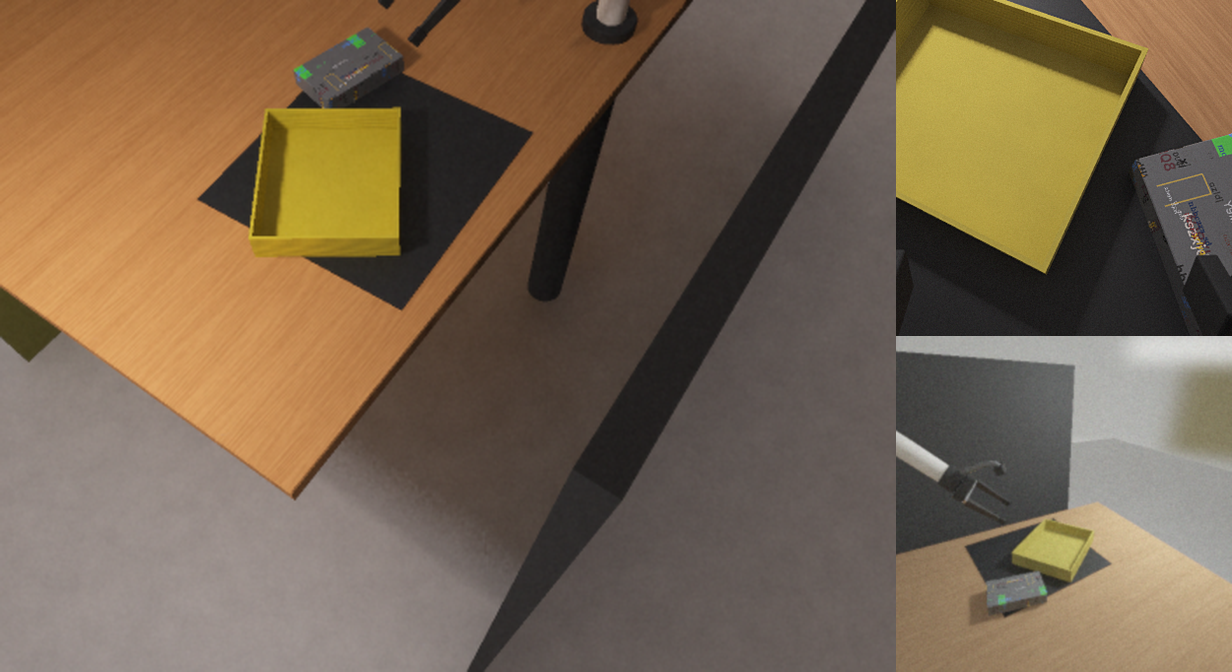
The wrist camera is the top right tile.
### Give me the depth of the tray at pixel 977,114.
32.8 cm

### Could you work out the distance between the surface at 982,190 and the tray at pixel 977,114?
7.4 cm

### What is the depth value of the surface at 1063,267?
29.0 cm

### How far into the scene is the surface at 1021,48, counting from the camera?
35.0 cm

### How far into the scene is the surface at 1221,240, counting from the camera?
27.0 cm

